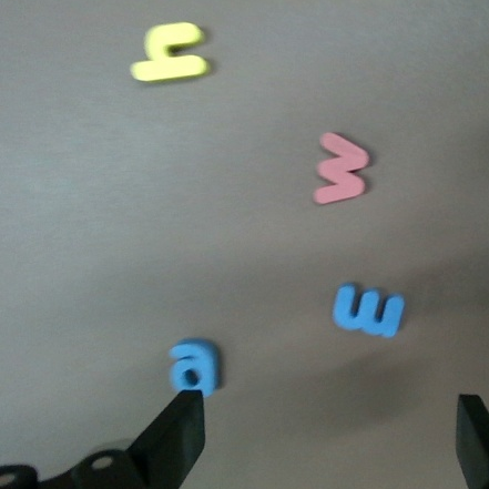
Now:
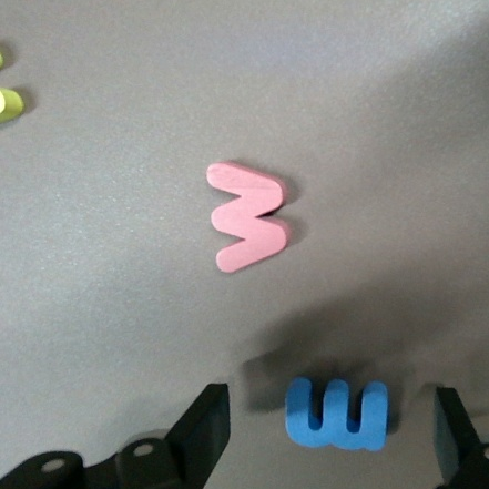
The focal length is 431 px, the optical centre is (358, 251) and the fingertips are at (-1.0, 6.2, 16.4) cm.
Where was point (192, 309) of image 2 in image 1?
[289, 225]
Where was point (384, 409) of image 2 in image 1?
[401, 310]
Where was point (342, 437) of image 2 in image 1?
[368, 325]
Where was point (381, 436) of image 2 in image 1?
[395, 328]
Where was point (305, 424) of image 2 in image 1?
[347, 312]
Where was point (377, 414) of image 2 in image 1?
[396, 312]
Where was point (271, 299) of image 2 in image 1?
[342, 227]
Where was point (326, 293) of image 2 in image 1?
[378, 228]
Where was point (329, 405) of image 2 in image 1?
[366, 302]
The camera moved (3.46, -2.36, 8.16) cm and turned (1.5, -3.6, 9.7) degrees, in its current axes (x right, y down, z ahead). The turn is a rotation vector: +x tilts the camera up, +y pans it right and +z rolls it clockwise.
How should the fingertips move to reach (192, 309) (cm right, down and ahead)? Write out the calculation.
Same point in image 1: (289, 225)
Lens distortion: small
Without the rotation = (289, 225) rotated by (-1.5, 3.6, -9.7) degrees = (314, 246)
Parallax in x = 314 - 192 = 122 px
Pixels from centre = 314 - 358 = -44 px
Depth = (focal length * move right - pixels from centre * move ahead) / parallax = (431 * 3.46 - (-44) * 8.16) / 122 = (1491.26 - (-359.04)) / 122 = 1850.3 / 122 = 15.2 cm
Right of the camera = (x - centre x) * depth / focal length = (192 - 358) * 15.2 / 431 = -5.9 cm
Down from the camera = (y - centre y) * depth / focal length = (309 - 251) * 15.2 / 431 = 2.0 cm
From the fingertips = (right, down, depth) - fingertips = (-5.9, 2.0, 15.2) - (-1.0, 6.2, 16.4) = (-4.9, -4.2, -1.2) cm
Would closing now pinch that exact spot? no
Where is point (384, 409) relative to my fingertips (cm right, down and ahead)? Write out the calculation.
Same point in image 1: (401, 310)
Lens distortion: small
Without the rotation = (401, 310) rotated by (-1.5, 3.6, -9.7) degrees = (439, 312)
Parallax in y = 312 - 409 = -97 px
Pixels from centre = 312 - 251 = 61 px
Depth = (focal length * move down - pixels from centre * move ahead) / parallax = (431 * (-2.36) - 61 * 8.16) / (-97) = (-1017.16 - 497.76) / (-97) = -1514.92 / (-97) = 15.6 cm
Right of the camera = (x - centre x) * depth / focal length = (384 - 358) * 15.6 / 431 = 0.9 cm
Down from the camera = (y - centre y) * depth / focal length = (409 - 251) * 15.6 / 431 = 5.7 cm
From the fingertips = (right, down, depth) - fingertips = (0.9, 5.7, 15.6) - (-1.0, 6.2, 16.4) = (1.9, -0.5, -0.8) cm
Would closing now pinch that exact spot? yes
